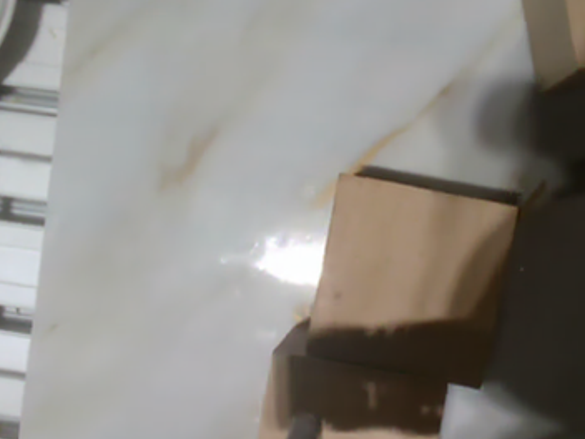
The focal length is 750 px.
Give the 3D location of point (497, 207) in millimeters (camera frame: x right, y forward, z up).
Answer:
(65, 234, 4)

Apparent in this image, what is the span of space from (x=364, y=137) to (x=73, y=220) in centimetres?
12.3

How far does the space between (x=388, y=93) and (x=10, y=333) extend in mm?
182

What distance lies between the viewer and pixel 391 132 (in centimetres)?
29.6

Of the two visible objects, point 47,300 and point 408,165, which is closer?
point 408,165

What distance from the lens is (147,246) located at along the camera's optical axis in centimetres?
31.0

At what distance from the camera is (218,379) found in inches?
12.07

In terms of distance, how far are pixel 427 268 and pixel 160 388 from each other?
132mm

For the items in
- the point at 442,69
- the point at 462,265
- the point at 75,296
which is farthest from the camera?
the point at 75,296

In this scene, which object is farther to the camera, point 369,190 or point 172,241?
point 172,241

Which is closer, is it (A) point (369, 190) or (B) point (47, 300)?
(A) point (369, 190)

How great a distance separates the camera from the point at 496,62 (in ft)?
0.953

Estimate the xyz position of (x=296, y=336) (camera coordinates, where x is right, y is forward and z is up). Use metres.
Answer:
(0.002, 0.278, -0.043)

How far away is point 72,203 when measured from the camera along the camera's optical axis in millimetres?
314

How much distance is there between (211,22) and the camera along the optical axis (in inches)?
11.99

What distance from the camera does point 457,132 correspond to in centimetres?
29.3

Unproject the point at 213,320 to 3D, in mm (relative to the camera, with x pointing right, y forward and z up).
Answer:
(-32, 307, -41)

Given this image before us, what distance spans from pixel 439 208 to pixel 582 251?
8.5 centimetres

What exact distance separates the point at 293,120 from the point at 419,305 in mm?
100

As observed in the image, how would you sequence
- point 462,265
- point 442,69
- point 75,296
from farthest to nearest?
point 75,296 > point 442,69 > point 462,265

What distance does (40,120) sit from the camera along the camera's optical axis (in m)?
0.316

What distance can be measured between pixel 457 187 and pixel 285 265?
0.248 feet

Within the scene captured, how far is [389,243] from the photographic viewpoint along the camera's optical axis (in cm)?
23.9
